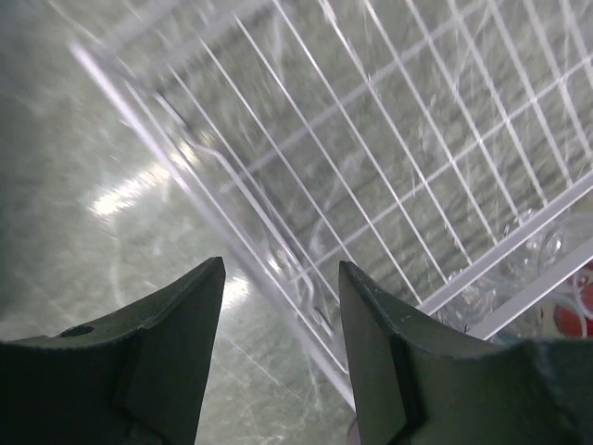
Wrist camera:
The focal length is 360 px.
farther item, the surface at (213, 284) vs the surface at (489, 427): the surface at (213, 284)
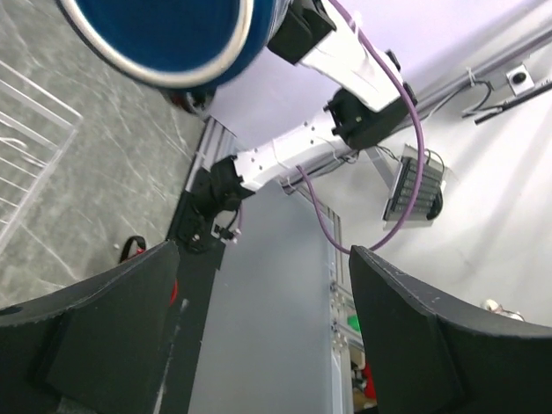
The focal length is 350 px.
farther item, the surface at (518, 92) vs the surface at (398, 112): the surface at (518, 92)
